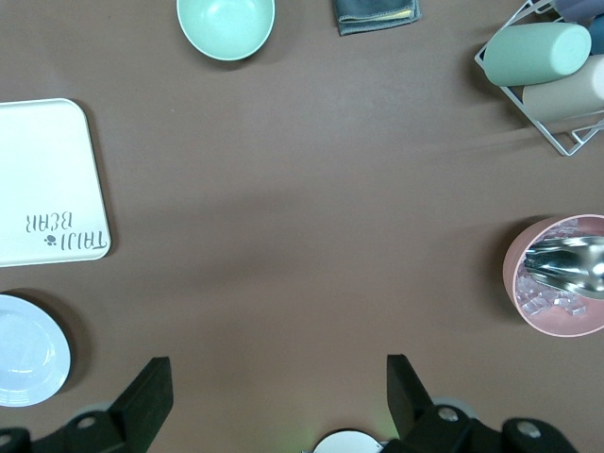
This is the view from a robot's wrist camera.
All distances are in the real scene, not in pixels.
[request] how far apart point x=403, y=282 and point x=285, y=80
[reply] 39.4 cm
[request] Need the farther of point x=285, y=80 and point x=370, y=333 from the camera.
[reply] point x=370, y=333
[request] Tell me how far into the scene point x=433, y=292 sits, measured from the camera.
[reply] 65.1 cm
